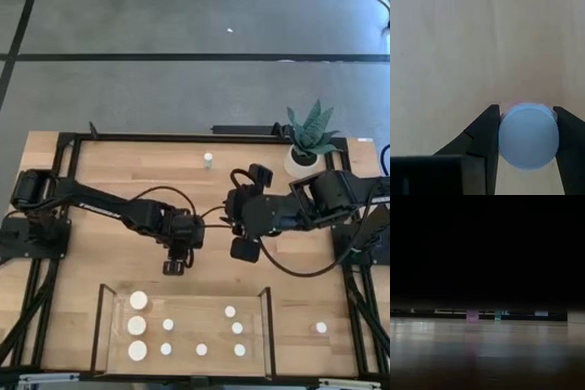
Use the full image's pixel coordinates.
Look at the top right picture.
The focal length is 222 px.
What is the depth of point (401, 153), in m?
0.163
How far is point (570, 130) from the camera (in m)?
0.083
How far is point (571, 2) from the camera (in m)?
0.165
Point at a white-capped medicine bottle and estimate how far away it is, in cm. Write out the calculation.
Position in the image: (527, 136)
Edges: (528, 103), (528, 169)
Apparent size = 169 - 103 = 66 px
True size ≈ 2.7 cm
Distance from the camera = focal length × true size / apparent size = 222 × 2.7 / 66 = 9.1 cm
